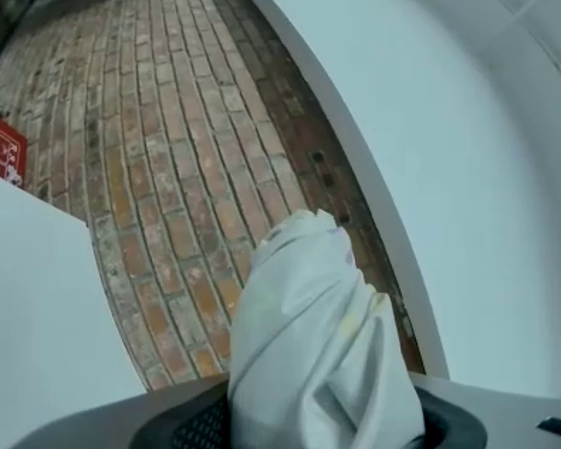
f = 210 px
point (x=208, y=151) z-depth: 0.55 m
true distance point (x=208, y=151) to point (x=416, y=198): 0.53 m
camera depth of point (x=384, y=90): 0.56 m
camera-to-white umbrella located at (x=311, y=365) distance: 0.06 m
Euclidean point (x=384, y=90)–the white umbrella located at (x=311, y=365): 0.74 m
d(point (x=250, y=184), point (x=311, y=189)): 0.16 m
